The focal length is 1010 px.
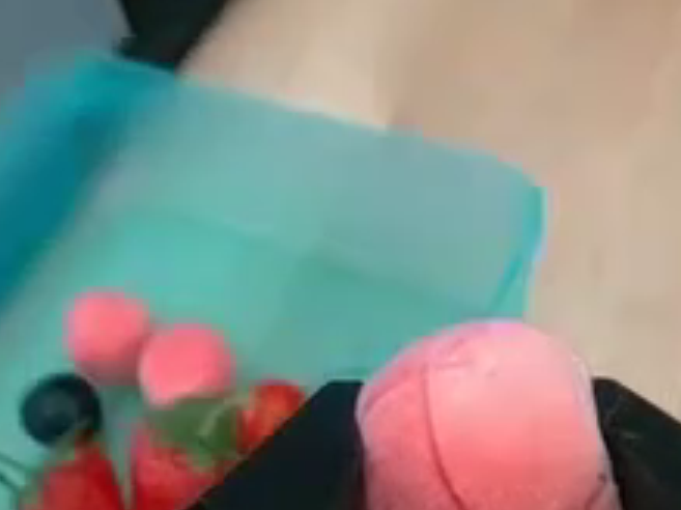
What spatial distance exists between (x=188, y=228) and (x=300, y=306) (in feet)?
0.21

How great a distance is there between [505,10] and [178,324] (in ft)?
0.75

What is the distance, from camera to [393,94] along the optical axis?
0.44 m

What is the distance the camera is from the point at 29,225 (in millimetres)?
382

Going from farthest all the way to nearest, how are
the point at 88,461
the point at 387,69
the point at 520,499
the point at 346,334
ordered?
1. the point at 387,69
2. the point at 346,334
3. the point at 88,461
4. the point at 520,499

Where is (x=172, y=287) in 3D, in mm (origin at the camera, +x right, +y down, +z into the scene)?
(-63, 12, 385)

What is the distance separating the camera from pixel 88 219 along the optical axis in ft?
1.33

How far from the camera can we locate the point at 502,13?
0.47 m

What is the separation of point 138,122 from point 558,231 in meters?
0.17

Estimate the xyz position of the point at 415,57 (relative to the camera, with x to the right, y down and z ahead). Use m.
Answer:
(0.034, -0.089, 0.456)

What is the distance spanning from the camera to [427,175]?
0.35 m

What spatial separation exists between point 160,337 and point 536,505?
0.867 ft

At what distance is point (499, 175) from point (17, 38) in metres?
1.81

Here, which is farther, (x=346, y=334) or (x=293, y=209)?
(x=293, y=209)

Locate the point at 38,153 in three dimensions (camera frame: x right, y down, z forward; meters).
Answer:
(-0.110, -0.037, 0.374)

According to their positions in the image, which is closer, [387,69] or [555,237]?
[555,237]

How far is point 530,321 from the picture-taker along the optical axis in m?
0.36

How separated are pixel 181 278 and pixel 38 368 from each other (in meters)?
0.06

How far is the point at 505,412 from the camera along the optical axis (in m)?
0.09

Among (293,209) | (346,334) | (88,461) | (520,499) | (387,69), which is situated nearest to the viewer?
(520,499)

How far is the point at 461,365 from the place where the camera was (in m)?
0.10

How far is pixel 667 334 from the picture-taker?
0.34 metres
